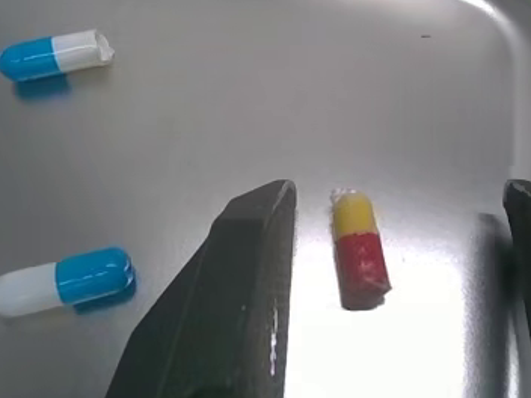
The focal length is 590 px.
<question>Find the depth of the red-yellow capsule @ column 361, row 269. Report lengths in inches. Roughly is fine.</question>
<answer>Its depth is about 4in.</answer>
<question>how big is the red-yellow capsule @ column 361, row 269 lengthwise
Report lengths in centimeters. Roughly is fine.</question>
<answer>Roughly 2cm.</answer>
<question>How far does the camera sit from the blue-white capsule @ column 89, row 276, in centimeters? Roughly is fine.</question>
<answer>Around 10cm.</answer>
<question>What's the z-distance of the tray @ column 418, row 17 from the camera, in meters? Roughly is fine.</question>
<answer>About 0.13m from the camera.</answer>
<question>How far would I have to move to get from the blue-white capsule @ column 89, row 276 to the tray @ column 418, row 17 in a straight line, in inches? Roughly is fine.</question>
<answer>Somewhere around 3in.</answer>
